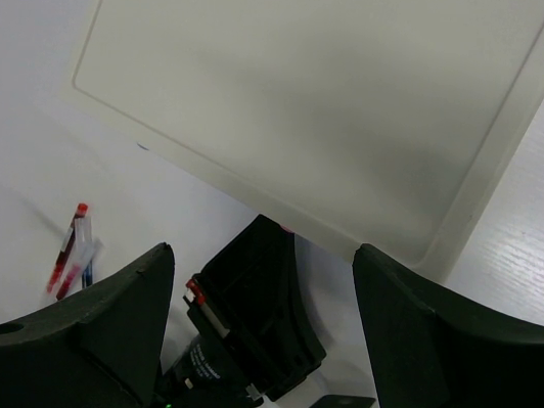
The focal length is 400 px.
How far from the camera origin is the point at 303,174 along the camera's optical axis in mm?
167

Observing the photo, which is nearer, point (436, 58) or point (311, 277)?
point (436, 58)

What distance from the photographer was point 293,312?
0.919 ft

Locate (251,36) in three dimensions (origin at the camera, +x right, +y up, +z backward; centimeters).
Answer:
(-1.0, 7.6, -18.0)

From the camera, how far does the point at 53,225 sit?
1.548ft

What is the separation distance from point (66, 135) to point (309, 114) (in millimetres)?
397

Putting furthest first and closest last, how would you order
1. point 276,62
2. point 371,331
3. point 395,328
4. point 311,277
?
1. point 311,277
2. point 276,62
3. point 371,331
4. point 395,328

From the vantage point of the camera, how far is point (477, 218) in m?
0.141

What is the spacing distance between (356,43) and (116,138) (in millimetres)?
340

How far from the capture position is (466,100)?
0.459 feet

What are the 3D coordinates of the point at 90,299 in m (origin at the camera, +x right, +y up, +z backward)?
(-0.042, -0.022, -0.093)

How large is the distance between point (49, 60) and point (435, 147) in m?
0.501

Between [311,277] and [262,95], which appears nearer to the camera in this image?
[262,95]

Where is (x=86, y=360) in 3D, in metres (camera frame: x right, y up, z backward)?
(-0.035, -0.030, -0.077)

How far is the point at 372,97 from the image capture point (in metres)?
0.155

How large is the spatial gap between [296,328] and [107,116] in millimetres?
178

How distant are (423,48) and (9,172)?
21.17 inches

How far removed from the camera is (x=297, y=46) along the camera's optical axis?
16.9 cm

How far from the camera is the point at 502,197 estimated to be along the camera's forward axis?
273 millimetres

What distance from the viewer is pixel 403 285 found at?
101mm

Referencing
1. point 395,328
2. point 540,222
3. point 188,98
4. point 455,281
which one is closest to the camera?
point 395,328

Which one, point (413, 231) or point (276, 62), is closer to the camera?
point (413, 231)

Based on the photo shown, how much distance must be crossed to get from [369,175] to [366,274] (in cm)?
4.1
